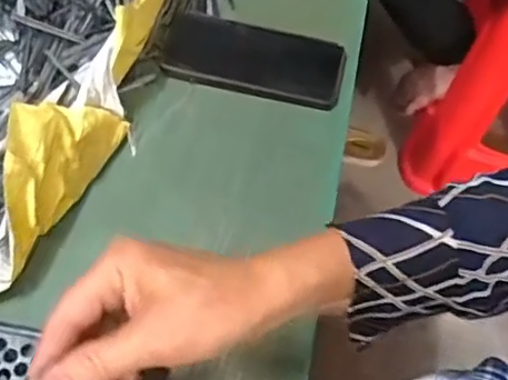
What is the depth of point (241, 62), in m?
0.597
